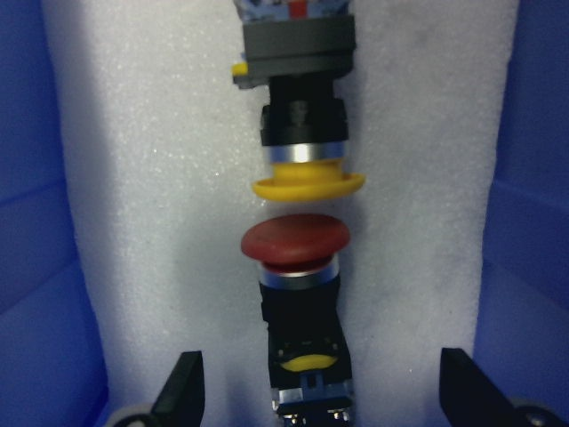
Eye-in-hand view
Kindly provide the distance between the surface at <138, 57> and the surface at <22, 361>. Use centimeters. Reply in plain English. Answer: The actual distance between the surface at <138, 57> and the surface at <22, 361> is close to 11.2 centimeters.
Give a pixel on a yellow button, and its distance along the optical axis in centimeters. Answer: <308, 184>, 13.1 centimeters
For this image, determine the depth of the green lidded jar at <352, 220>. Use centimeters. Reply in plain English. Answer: I don't see a green lidded jar.
